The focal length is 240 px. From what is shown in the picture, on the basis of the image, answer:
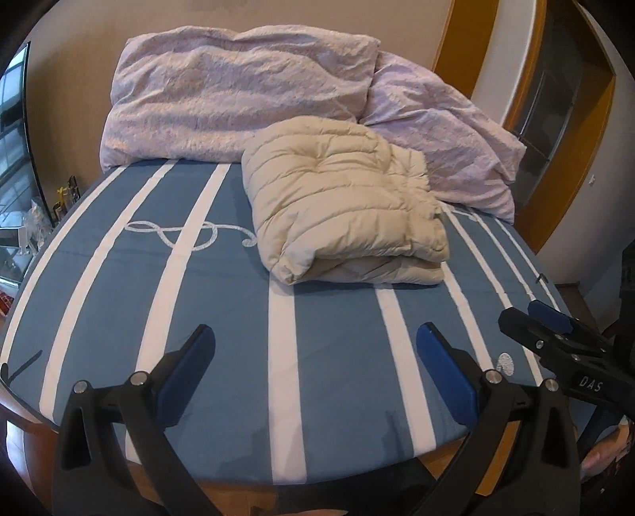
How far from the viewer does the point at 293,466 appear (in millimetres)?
145

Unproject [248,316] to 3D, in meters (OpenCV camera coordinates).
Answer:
(-0.069, 0.060, 0.240)

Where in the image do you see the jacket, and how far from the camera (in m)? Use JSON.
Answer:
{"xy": [341, 206], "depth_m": 0.259}

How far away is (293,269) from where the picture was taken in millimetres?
258

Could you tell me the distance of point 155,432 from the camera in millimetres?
41

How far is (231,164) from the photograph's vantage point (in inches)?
18.38

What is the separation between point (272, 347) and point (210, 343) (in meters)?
0.13

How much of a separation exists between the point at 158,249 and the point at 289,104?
0.37m

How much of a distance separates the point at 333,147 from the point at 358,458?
391mm

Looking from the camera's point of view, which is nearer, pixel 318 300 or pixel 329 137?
pixel 318 300

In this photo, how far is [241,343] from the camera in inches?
8.58

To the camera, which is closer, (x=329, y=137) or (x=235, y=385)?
(x=235, y=385)

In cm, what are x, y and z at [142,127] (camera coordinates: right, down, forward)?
(-37.4, -28.4, 36.9)

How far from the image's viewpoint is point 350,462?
0.15 meters

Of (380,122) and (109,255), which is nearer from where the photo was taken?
(109,255)

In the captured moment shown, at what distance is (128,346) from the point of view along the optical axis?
17.8 cm

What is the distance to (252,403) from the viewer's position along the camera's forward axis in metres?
0.18

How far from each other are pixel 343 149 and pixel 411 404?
35.1 centimetres
